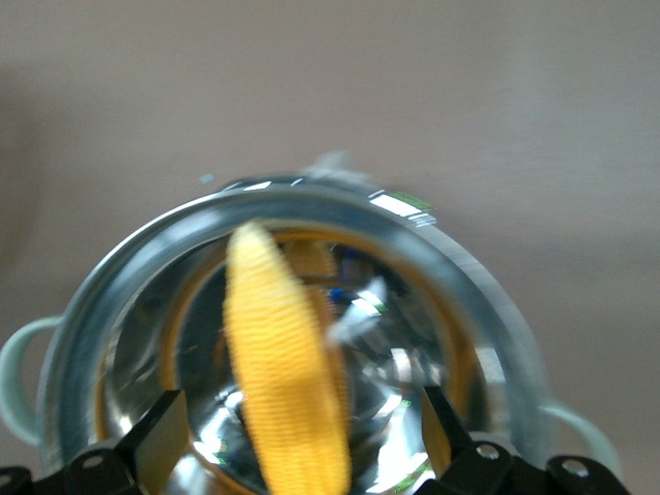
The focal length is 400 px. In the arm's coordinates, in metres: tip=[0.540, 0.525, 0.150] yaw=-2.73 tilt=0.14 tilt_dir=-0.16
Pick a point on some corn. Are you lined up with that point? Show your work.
Corn: at (284, 371)
Going straight down, the gripper lands at: (315, 372)
Gap right in the image ≈ -0.014 m
Gap up in the image ≈ 0.002 m
Image right, in the arm's axes = (cos(yaw), sin(yaw)) = (cos(-2.73), sin(-2.73)) = (-0.916, -0.400)
Image up, in the arm's axes = (-sin(yaw), cos(yaw)) = (0.400, -0.916)
Move = gap right · image right + gap up · image up = -0.014 · (-0.916, -0.400) + 0.002 · (0.400, -0.916) = (0.014, 0.004) m
New position = tip + move = (0.540, 0.525) + (0.014, 0.004) = (0.554, 0.529) m
Length of the move = √(0.014² + 0.004²) = 0.015 m
Lined up (within 0.02 m)? 0.015 < 0.02, so yes
